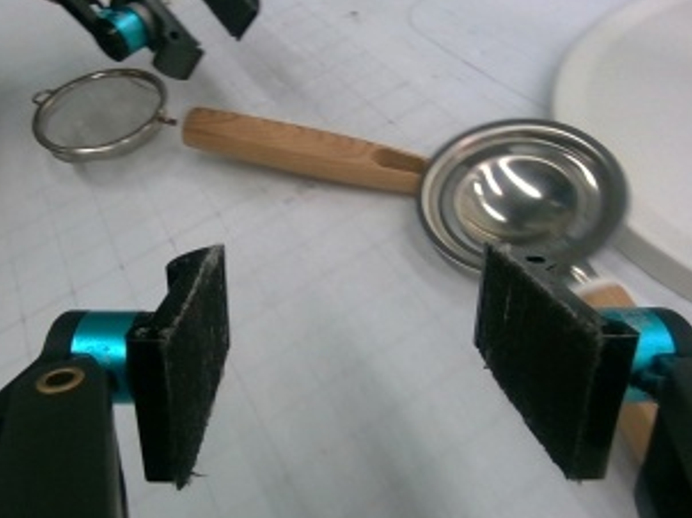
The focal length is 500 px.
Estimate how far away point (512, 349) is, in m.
0.092
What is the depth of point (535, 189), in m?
0.187
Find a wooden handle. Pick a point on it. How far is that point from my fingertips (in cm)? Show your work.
Where the fingertips would meet: pixel (342, 292), depth: about 11.2 cm
Wooden handle: pixel (324, 154), depth: about 21.2 cm
Ahead = object depth - fingertip depth = 21.2 - 11.2 = 10.0 cm
Right of the fingertips: about 0.0 cm
Down from the fingertips: about -5.2 cm
Distance = sqrt(ahead^2 + right^2 + down^2) = sqrt(10.0^2 + 0.0^2 + (-5.2)^2) = 11.3 cm
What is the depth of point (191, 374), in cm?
8.0
